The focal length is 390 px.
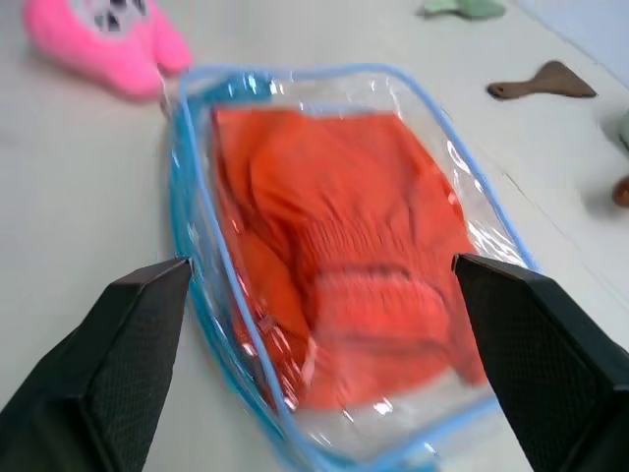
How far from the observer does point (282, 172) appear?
0.778 ft

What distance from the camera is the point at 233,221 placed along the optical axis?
0.23 meters

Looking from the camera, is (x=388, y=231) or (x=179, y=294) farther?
(x=388, y=231)

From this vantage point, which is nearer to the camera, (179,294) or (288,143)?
(179,294)

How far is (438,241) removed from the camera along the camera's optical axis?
0.24 m

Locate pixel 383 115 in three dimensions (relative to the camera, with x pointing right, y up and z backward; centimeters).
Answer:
(5.8, 9.4, -30.3)

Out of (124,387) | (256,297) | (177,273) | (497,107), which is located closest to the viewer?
(124,387)

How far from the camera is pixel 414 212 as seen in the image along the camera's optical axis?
0.818ft

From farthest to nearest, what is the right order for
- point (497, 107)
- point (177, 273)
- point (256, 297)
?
point (497, 107) > point (256, 297) > point (177, 273)

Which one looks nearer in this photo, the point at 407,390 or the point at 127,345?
the point at 127,345

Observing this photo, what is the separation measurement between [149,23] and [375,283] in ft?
0.82

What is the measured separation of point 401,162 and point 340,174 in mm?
54

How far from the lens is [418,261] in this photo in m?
0.23

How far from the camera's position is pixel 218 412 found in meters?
0.19

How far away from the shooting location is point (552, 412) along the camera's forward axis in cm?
6.5

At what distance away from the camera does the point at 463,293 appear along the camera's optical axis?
3.93 inches

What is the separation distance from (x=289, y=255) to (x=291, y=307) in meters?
0.03

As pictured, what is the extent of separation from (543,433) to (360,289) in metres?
0.14

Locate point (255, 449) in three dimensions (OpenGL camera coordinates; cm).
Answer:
(-2.6, -10.3, -18.4)

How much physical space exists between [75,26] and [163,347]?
262mm

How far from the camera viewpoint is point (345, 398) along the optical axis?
0.19m

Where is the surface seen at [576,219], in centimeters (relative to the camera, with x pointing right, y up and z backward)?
(24.2, 1.4, -34.7)

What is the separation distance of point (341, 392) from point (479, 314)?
0.12 metres
